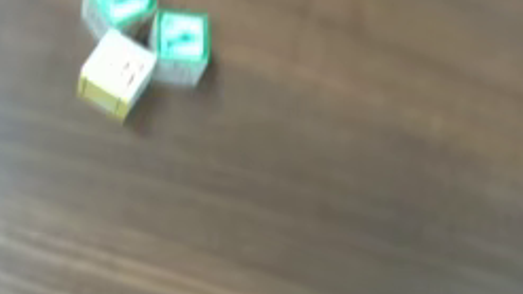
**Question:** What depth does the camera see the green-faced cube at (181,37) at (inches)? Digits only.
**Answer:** 14.9

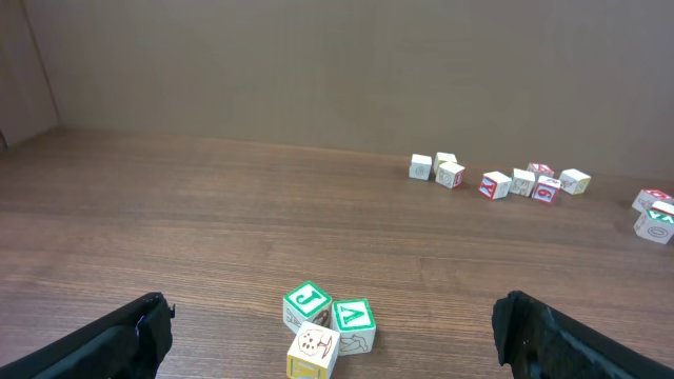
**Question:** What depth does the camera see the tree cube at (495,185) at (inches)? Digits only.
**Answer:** 19.6

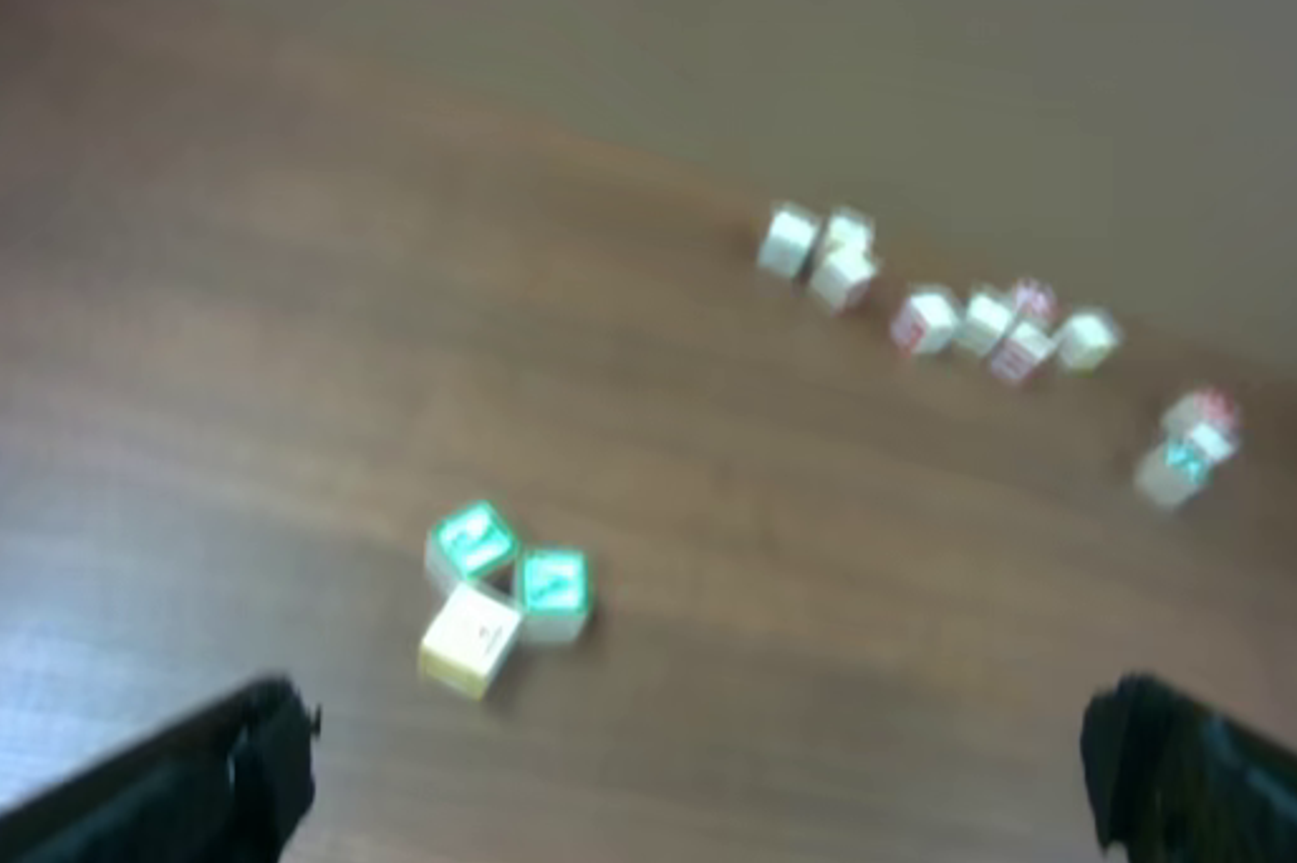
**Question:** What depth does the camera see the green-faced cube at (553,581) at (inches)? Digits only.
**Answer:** 14.0

